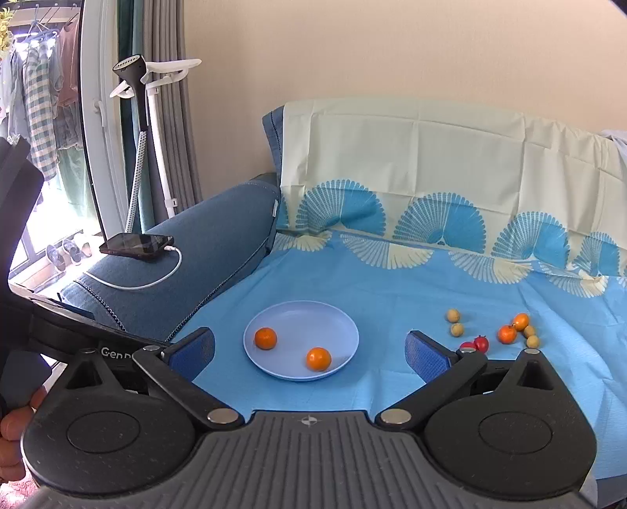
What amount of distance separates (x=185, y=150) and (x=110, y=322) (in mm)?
916

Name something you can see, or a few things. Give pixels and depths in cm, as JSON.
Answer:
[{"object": "phone", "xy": [136, 245], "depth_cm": 47.3}, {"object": "garment steamer stand", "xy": [153, 129], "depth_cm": 78.0}, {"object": "pale blue plate", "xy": [301, 317], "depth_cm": 54.7}]

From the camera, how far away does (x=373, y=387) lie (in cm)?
40.5

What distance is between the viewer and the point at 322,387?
1.347 ft

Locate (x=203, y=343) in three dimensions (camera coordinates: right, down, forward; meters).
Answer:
(-0.045, 0.034, 0.113)

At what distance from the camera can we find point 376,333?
20.28 inches

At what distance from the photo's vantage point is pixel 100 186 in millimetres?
946

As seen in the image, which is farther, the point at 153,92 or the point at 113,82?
the point at 113,82

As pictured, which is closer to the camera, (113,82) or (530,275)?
(530,275)

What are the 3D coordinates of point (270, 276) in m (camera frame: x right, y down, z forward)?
(-0.095, 0.032, 0.679)

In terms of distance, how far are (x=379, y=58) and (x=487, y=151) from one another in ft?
1.380

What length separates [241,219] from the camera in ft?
2.305

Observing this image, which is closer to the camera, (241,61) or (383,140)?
(383,140)

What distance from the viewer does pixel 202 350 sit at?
0.112m

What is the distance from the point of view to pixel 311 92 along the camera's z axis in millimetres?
848

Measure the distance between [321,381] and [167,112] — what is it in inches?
40.84

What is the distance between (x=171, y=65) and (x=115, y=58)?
16.63 inches

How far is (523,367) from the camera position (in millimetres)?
69
